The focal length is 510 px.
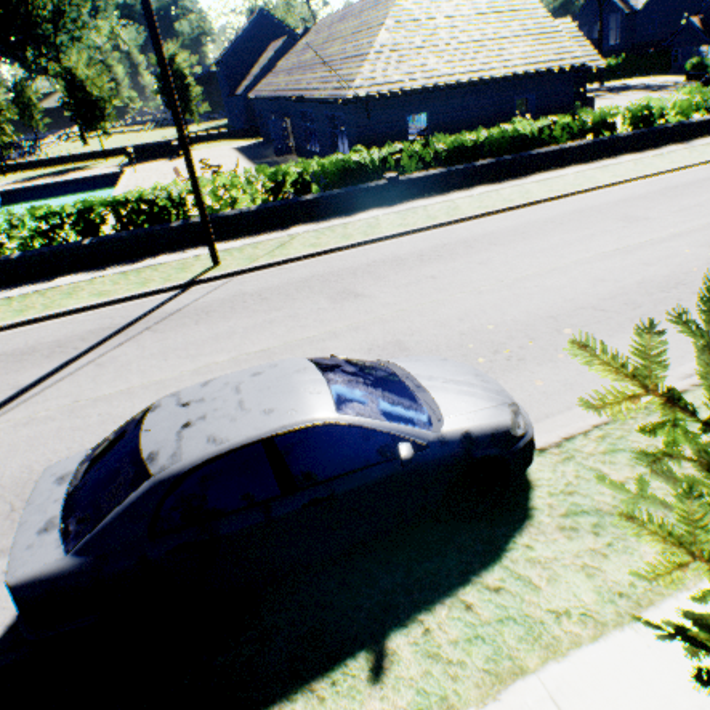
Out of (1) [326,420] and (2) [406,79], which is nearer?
(1) [326,420]

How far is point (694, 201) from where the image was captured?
1310 centimetres

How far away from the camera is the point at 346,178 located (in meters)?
17.8

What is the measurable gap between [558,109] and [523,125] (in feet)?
12.3

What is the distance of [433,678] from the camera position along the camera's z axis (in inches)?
165

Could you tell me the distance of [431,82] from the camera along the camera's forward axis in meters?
18.4

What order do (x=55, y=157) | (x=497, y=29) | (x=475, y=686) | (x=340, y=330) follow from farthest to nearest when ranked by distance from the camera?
(x=55, y=157), (x=497, y=29), (x=340, y=330), (x=475, y=686)

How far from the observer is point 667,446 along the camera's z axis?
155 centimetres

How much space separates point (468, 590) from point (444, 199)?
45.6ft

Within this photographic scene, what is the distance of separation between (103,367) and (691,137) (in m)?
23.4

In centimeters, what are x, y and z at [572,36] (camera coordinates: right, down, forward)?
(991, -1453, 2110)

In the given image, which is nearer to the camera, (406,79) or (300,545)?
(300,545)

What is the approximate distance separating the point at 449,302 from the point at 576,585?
6145 mm

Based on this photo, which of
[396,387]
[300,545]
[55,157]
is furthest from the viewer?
[55,157]

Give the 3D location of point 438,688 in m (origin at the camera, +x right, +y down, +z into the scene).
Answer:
(0.64, 2.45, 4.13)

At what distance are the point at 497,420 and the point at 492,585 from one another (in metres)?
1.45

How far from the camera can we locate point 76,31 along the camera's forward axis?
5175cm

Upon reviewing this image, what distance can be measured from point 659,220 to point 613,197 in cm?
256

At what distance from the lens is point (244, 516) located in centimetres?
451

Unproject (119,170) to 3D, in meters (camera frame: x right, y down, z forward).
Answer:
(-15.64, -12.45, 34.12)

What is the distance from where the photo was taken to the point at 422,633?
4.49 metres

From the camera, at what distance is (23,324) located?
1209 centimetres

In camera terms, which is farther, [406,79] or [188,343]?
[406,79]
